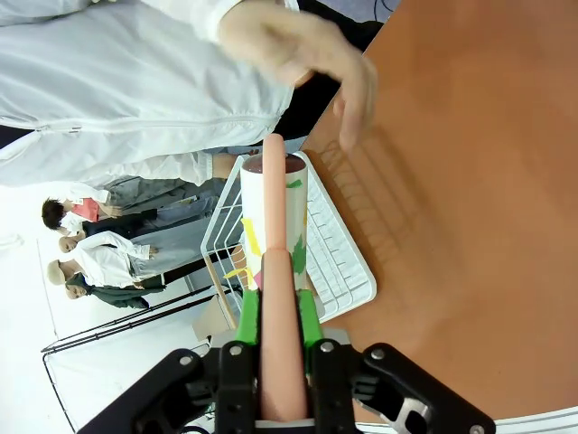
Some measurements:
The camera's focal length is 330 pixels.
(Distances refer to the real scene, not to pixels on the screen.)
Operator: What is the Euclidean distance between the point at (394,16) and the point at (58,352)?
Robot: roughly 397.5 cm
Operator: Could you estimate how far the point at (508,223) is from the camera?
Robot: It's 33.3 cm away.
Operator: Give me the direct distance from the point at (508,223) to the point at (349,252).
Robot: About 31.1 cm, straight-line.
